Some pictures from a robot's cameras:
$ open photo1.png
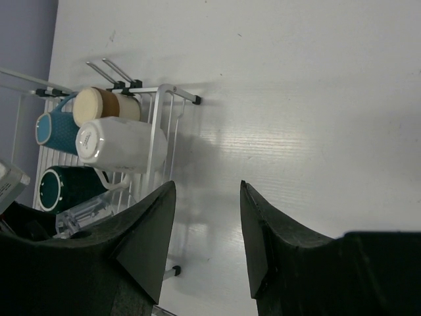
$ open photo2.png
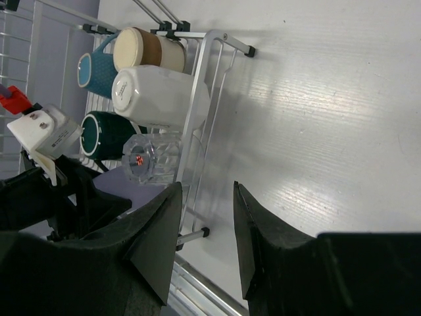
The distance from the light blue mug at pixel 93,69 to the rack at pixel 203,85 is 0.17 meters.
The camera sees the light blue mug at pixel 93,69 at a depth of 0.38 meters.
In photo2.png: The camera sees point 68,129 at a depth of 0.26 meters.
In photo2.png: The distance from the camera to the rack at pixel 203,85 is 0.35 meters.
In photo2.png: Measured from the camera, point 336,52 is 0.31 meters away.
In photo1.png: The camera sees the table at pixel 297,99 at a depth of 0.37 meters.
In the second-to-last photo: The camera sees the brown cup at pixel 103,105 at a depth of 0.39 meters.
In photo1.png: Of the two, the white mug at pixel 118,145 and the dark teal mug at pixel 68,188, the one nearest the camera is the white mug.
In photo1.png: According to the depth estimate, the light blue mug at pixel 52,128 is 0.40 meters from the camera.
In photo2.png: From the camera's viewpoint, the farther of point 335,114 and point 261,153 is point 261,153.
